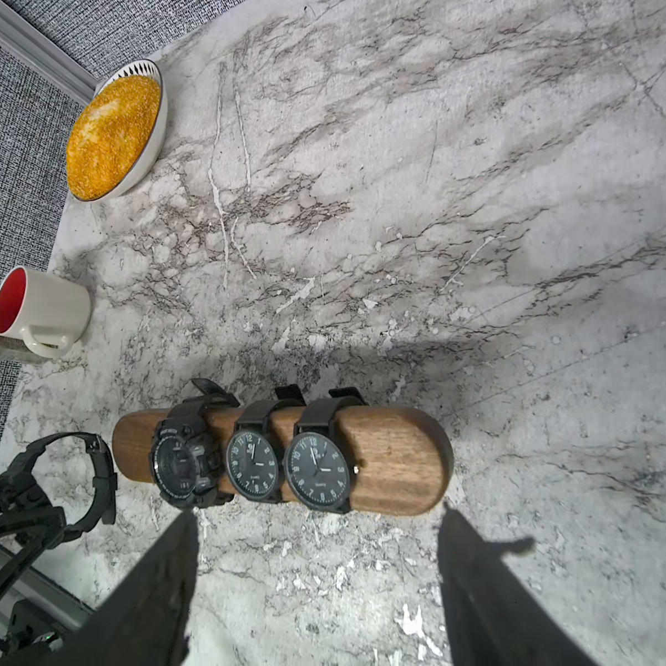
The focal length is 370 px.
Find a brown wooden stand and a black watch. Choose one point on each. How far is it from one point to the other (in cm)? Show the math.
Brown wooden stand: at (397, 440), depth ≈ 19.0 cm
Black watch: at (319, 459), depth ≈ 20.2 cm
Gap across the image ≈ 4.2 cm
Depth gap = 20.2 - 19.0 = 1.2 cm
Total distance = sqrt(gap across the image^2 + depth gap^2) = sqrt(4.2^2 + 1.2^2) = 4.4 cm
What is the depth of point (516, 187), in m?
0.274
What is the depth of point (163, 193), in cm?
50.2
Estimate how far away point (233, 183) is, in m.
0.435
